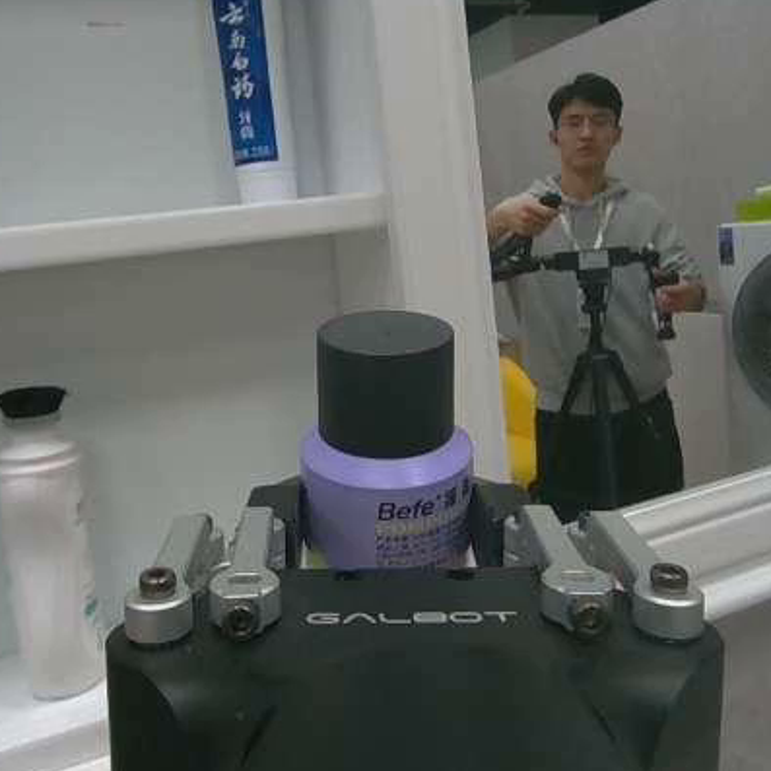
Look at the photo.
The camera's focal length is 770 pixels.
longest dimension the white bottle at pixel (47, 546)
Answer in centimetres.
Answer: 14.5 centimetres
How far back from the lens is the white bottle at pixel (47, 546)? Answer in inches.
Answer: 13.6 inches
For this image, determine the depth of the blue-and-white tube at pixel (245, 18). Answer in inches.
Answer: 15.8 inches
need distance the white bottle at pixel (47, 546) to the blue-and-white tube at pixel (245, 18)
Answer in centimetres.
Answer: 28.0 centimetres
